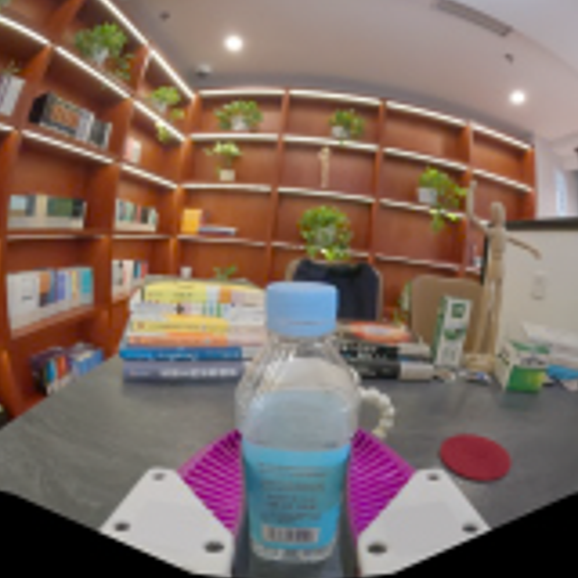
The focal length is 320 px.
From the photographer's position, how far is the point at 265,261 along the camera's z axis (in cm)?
253.6

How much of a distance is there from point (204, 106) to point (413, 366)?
114.81 inches

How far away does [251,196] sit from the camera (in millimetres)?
2626

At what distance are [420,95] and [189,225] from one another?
7.708 ft

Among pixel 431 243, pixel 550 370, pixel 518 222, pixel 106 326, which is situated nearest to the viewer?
pixel 550 370

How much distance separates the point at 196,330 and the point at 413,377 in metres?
0.344

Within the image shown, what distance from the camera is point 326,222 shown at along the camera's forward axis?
238.4 cm

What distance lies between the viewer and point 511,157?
2.346m

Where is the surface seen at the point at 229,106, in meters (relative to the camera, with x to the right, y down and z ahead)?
(-0.509, -1.549, 2.322)

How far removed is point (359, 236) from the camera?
8.398ft

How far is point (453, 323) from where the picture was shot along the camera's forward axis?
0.522 meters

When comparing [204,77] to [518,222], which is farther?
[204,77]

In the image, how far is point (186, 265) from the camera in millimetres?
2759

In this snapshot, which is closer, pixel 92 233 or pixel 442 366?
pixel 442 366

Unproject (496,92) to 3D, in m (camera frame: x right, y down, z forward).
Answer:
(1.668, -1.620, 1.721)

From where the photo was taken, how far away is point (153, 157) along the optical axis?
2.350 m

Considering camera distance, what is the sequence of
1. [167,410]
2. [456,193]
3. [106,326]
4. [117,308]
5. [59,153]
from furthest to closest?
[456,193] > [117,308] > [106,326] > [59,153] > [167,410]

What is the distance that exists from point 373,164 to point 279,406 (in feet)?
8.888

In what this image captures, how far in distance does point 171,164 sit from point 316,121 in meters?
1.331

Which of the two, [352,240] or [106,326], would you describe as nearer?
[106,326]

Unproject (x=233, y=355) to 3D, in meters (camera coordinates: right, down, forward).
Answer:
(-0.080, 0.094, 0.438)

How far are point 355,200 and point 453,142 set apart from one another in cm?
115.0

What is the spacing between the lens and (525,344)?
0.434 metres
